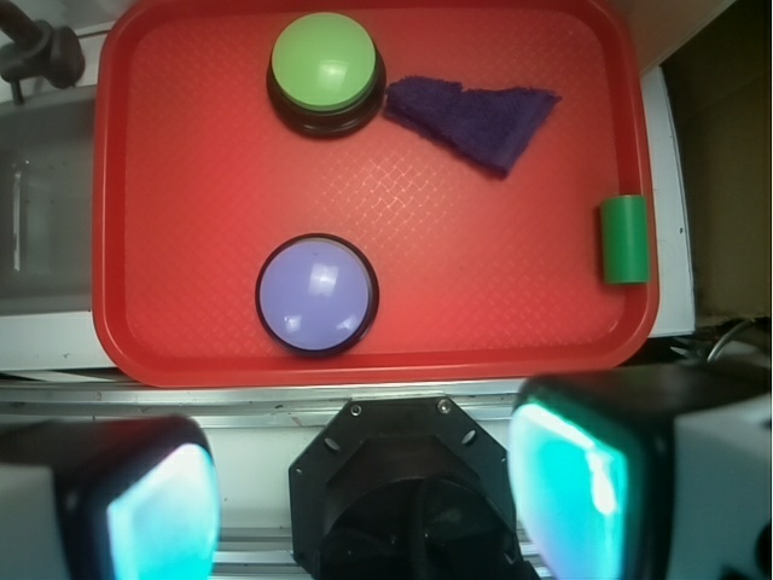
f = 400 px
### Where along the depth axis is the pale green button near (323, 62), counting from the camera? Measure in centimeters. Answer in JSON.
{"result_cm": 26.1}

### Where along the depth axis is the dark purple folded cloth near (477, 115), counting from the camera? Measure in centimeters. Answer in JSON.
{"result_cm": 28.1}

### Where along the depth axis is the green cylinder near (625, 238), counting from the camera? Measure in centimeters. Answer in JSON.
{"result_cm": 27.3}

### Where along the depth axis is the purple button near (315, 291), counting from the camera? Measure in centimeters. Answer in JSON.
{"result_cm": 25.5}

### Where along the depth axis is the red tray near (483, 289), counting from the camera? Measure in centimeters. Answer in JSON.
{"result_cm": 29.2}

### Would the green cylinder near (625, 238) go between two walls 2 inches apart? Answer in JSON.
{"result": true}

